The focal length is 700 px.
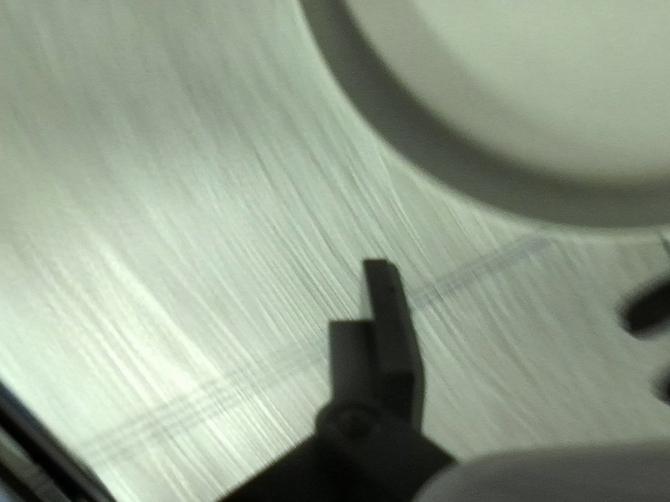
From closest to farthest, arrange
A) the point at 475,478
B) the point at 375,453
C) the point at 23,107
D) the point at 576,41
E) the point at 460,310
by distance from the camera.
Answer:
the point at 475,478
the point at 375,453
the point at 576,41
the point at 23,107
the point at 460,310

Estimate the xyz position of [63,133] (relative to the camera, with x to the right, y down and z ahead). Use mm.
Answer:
(-112, -48, 289)

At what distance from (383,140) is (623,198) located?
9.8 cm

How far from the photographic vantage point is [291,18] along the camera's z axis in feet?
0.877

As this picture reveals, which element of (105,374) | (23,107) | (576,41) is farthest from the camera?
(105,374)

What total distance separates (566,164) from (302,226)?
10.9cm

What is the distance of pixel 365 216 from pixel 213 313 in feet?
0.277

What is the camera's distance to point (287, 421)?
13.57 inches

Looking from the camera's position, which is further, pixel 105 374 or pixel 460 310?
pixel 105 374

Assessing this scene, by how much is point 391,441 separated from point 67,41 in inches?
9.11

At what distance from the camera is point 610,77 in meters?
0.267

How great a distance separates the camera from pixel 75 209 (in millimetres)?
303

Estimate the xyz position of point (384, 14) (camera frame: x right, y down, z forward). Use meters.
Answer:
(0.018, -0.086, 0.261)

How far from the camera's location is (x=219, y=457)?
0.356 meters

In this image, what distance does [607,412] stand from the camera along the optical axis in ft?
1.092

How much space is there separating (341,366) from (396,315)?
1.3 centimetres

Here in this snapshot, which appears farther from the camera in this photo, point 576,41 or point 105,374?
point 105,374

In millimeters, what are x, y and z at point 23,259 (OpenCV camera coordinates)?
(-140, 4, 314)

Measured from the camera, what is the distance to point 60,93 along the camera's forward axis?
0.926 feet

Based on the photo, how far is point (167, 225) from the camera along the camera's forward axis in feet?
0.997

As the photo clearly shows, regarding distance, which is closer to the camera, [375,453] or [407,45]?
[375,453]

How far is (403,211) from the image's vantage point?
296mm

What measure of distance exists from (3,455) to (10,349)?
0.065 meters
